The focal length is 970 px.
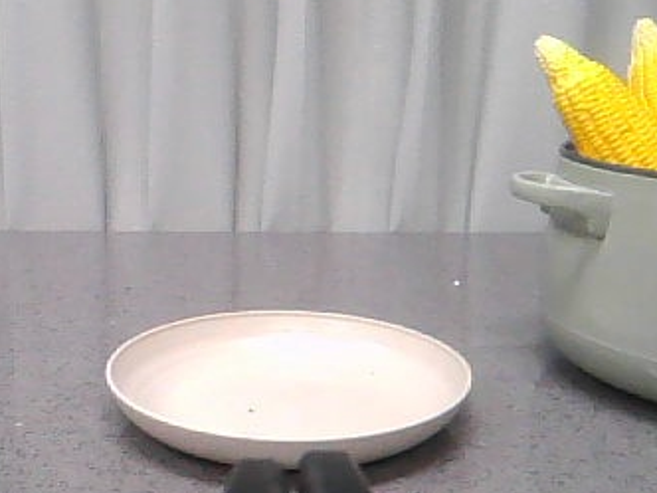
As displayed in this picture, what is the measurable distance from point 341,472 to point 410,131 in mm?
883

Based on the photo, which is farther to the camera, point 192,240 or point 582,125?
point 192,240

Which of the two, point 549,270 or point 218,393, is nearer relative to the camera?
point 218,393

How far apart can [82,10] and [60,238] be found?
21.7 centimetres

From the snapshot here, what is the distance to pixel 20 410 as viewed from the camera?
0.522m

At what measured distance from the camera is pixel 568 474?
1.547 feet

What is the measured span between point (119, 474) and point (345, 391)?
5.53 inches

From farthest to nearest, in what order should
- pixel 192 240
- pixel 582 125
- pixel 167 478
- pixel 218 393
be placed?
pixel 192 240 > pixel 582 125 > pixel 218 393 > pixel 167 478

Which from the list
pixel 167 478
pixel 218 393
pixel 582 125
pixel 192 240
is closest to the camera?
pixel 167 478

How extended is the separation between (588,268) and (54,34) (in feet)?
1.925

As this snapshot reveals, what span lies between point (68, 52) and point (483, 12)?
405 millimetres

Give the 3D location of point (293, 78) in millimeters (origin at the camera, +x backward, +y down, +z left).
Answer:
(-950, -162, 33)

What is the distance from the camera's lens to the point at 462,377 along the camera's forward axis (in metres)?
0.521

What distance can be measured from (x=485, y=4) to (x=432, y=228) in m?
0.226

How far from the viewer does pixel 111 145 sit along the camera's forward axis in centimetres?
97.0

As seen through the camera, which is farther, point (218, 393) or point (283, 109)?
point (283, 109)

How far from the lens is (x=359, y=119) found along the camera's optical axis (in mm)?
990

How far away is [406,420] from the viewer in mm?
503

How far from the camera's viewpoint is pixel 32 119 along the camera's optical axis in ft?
3.072

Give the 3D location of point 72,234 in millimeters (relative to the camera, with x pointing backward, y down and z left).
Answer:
(-953, -12, 250)

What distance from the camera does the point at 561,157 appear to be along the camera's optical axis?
59.3 centimetres

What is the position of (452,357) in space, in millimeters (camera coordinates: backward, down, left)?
(-547, 62, -69)

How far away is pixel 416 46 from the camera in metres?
0.959
